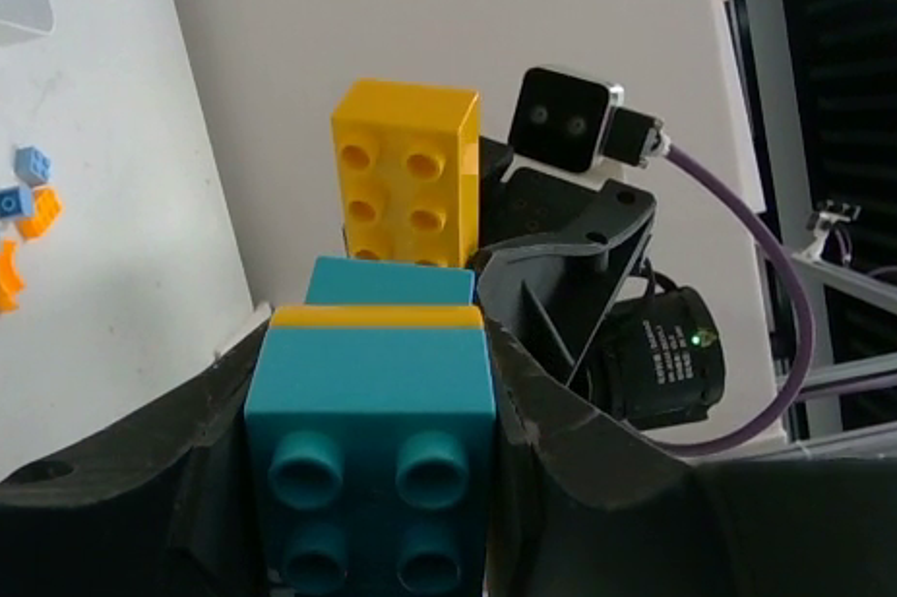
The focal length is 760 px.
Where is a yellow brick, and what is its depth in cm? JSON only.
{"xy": [295, 314], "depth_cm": 11.6}
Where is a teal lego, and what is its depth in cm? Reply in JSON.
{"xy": [338, 280], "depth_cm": 14.2}
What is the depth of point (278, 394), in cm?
9.9
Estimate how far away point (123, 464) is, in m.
0.08
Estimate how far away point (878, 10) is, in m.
2.98
